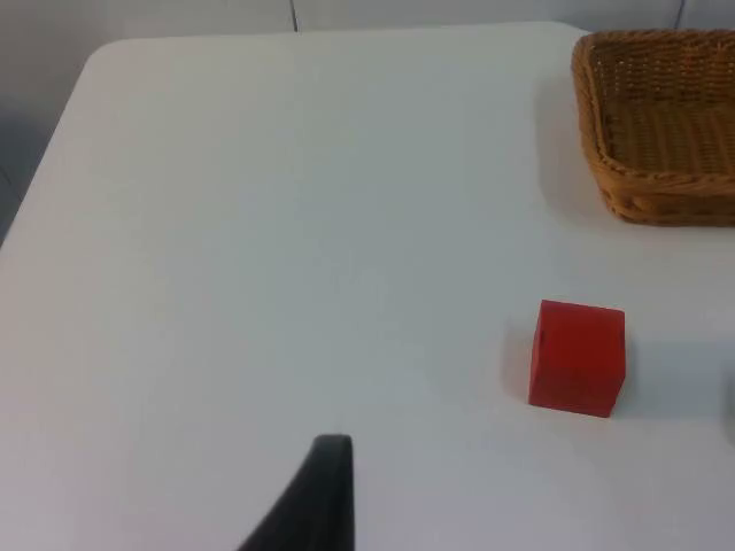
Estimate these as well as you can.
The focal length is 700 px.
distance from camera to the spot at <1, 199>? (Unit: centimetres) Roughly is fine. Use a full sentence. The spot at <1, 199> has a depth from the camera of 89 centimetres.
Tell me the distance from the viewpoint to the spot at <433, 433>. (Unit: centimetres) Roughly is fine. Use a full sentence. Seen from the camera, the spot at <433, 433> lies at a depth of 44 centimetres.
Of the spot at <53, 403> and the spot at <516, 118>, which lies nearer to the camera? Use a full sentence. In this photo, of the spot at <53, 403> and the spot at <516, 118>, the one closer to the camera is the spot at <53, 403>.
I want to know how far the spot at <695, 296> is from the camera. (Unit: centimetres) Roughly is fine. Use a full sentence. The depth of the spot at <695, 296> is 50 centimetres.
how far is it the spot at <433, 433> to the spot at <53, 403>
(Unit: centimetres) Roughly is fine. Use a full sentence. In the real scene, the spot at <433, 433> and the spot at <53, 403> are separated by 25 centimetres, point to point.
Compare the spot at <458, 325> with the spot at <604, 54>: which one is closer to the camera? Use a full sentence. Comparing the spot at <458, 325> with the spot at <604, 54>, the nearer to the camera is the spot at <458, 325>.
